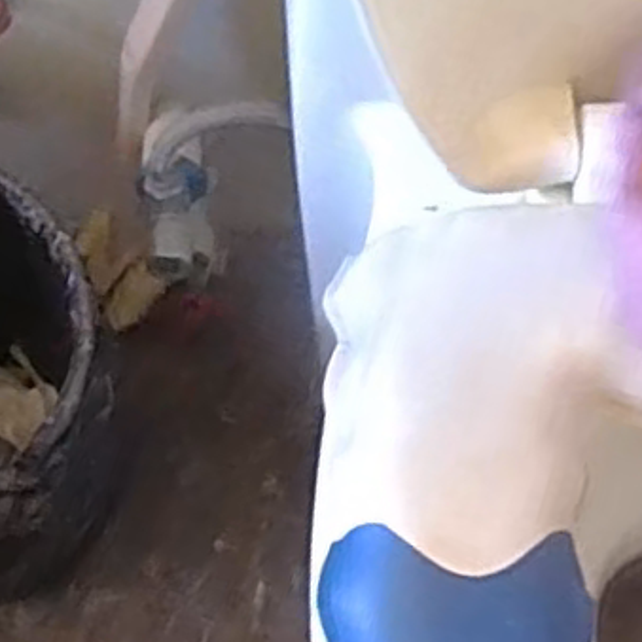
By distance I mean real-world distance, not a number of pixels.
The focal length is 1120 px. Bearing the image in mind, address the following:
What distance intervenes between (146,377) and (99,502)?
0.323ft

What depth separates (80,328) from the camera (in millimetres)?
585

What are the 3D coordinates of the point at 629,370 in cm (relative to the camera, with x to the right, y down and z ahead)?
(10.9, 1.8, 40.9)

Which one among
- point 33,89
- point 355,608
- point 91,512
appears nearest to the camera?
point 355,608

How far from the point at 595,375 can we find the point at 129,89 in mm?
363

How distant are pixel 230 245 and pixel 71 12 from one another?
0.217 meters

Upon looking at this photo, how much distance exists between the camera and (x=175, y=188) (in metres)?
0.647

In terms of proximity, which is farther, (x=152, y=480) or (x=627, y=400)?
(x=152, y=480)

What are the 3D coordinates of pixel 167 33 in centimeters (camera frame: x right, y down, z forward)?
(-8.5, -15.9, 61.7)

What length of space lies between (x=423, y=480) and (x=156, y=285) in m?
0.469

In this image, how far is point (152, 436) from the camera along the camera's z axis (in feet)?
2.712

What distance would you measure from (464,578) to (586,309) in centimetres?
10.6

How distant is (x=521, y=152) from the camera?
1.395 feet

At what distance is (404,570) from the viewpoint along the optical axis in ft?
1.230

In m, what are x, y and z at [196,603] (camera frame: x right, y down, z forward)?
(-0.088, 0.199, 0.787)

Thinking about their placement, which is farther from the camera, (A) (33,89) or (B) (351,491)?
(A) (33,89)

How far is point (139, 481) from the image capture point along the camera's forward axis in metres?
0.819

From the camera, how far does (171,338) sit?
0.837m

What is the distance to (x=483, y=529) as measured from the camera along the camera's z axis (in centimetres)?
37.9

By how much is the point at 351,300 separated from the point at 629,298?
100 millimetres

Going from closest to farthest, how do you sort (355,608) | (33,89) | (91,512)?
(355,608) < (33,89) < (91,512)

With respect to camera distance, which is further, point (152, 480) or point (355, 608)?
point (152, 480)

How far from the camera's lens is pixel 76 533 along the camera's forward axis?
2.637 feet
